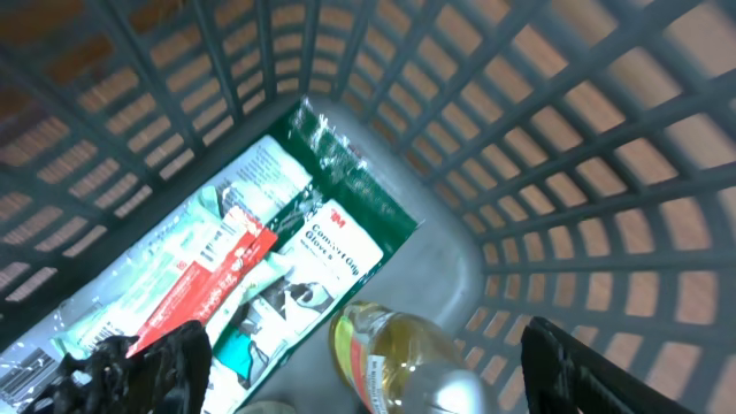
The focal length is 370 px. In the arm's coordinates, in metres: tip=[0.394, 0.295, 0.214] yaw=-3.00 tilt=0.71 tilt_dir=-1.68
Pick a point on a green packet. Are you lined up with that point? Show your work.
Green packet: pixel (346, 219)
Where the gripper would land if lowered straight down: (313, 309)
Gap right in the image ≈ 0.023 m
Gap up in the image ≈ 0.066 m
Image right, in the arm's axes = (cos(yaw), sin(yaw)) = (cos(-3.00), sin(-3.00)) = (-0.990, -0.141)
Image up, in the arm's axes = (-sin(yaw), cos(yaw)) = (0.141, -0.990)
Move = gap right × image right + gap up × image up = 0.023 × (-0.990, -0.141) + 0.066 × (0.141, -0.990) = (-0.013, -0.069) m
Target = tip + move = (0.394, 0.295) + (-0.013, -0.069) = (0.381, 0.226) m
Distance to move = √((-0.013)² + (-0.069)²) = 0.070 m
Lined up (within 0.02 m)? 0.070 ≥ 0.02, so no
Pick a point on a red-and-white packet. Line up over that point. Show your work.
Red-and-white packet: pixel (197, 289)
Where the gripper would land if lowered straight down: (313, 309)
Gap right in the image ≈ -0.071 m
Gap up in the image ≈ 0.012 m
Image right, in the arm's axes = (cos(yaw), sin(yaw)) = (cos(-3.00), sin(-3.00)) = (-0.990, -0.141)
Image up, in the arm's axes = (-sin(yaw), cos(yaw)) = (0.141, -0.990)
Move = gap right × image right + gap up × image up = -0.071 × (-0.990, -0.141) + 0.012 × (0.141, -0.990) = (0.072, -0.002) m
Target = tip + move = (0.394, 0.295) + (0.072, -0.002) = (0.466, 0.293) m
Distance to move = √(0.072² + (-0.002)²) = 0.072 m
Lined up before the move (within 0.02 m)? 0.072 ≥ 0.02, so no
